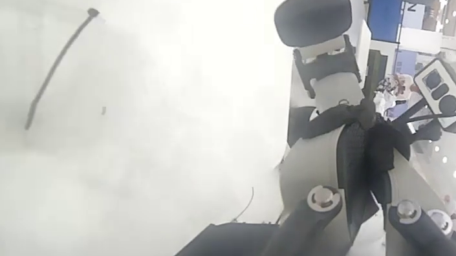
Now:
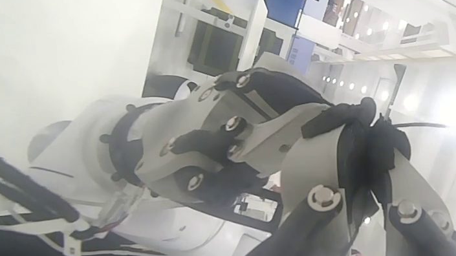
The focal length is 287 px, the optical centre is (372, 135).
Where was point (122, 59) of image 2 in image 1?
[272, 97]
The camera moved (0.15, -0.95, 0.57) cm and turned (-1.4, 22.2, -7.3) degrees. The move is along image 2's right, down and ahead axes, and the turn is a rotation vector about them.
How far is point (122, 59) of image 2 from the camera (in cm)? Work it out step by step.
In image 1: (272, 97)
Lens distortion: small
With the camera's turn undone = (272, 97) rotated by (1.4, -22.2, 7.3) degrees = (127, 55)
Parallax in x = 127 - 122 = 5 px, too small to triangulate
Depth by eye ≈ 51.8 cm
